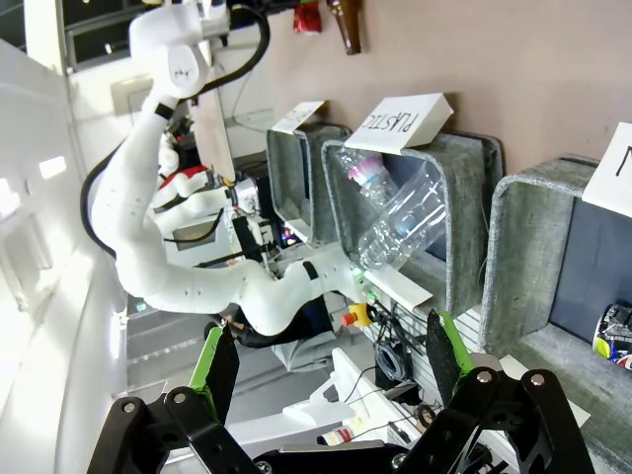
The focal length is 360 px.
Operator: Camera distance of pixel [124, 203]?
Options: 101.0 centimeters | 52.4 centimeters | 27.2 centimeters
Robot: 52.4 centimeters
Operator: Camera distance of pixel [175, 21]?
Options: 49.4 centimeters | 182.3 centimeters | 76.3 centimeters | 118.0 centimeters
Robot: 49.4 centimeters
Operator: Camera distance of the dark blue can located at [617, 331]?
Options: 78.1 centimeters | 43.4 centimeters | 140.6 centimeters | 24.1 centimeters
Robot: 24.1 centimeters
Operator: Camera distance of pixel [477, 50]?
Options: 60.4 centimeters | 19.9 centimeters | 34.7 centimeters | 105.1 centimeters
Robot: 34.7 centimeters
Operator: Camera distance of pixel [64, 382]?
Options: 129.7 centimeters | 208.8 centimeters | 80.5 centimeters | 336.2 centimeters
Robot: 208.8 centimeters
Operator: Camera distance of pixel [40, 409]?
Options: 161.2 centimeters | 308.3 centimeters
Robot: 161.2 centimeters
